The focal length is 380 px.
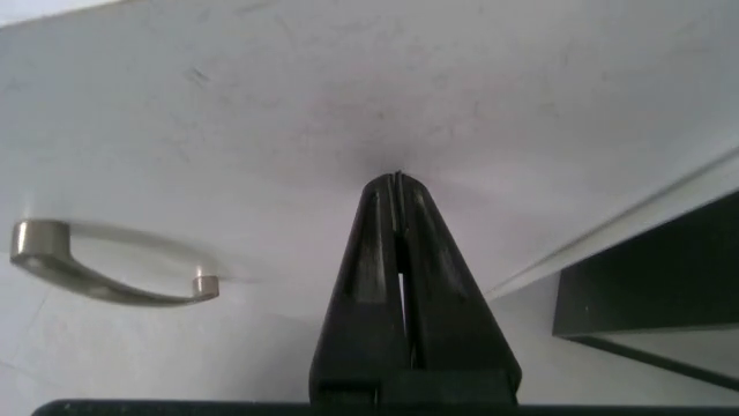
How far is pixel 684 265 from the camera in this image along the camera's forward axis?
0.43 m

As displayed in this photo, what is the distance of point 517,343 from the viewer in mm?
789

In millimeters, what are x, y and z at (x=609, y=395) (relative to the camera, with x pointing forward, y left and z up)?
(744, -482, -379)

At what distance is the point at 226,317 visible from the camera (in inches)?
34.09

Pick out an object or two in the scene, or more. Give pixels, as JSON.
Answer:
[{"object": "handle", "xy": [96, 284]}]

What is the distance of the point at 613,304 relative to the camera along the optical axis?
0.56 meters

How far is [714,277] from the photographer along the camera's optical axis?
0.38 m

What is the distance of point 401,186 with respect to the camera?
12.3 centimetres

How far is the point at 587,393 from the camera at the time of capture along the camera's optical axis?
0.75 meters

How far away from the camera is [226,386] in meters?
0.81

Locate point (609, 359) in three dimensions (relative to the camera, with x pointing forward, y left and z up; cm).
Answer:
(76.6, -49.5, -31.6)
